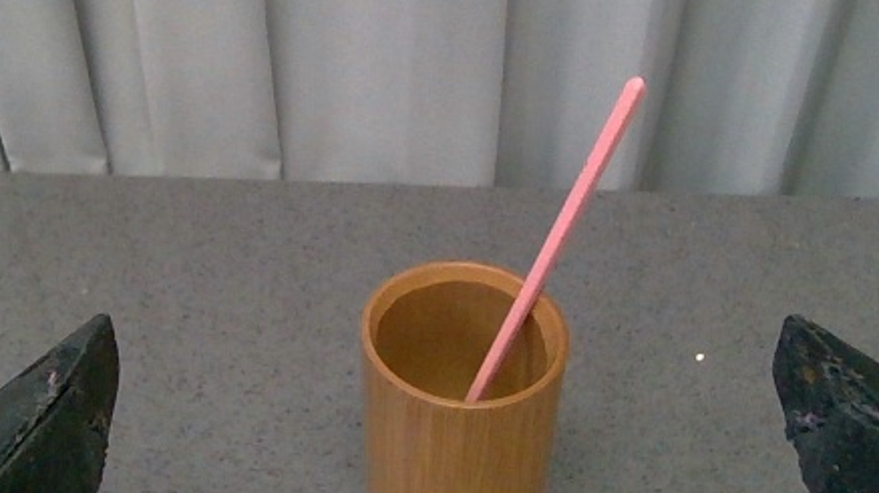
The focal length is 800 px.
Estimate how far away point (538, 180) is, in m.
0.671
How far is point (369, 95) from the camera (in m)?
0.608
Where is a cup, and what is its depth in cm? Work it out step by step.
Pixel: (455, 467)
Edges: (367, 434), (552, 434)
Span in the image = 552 - 367 = 185 px
True span ≈ 7.3 cm
Depth = focal length · true span / span in the image = 800 · 7.3 / 185 = 31.6 cm
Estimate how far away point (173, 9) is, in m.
0.560
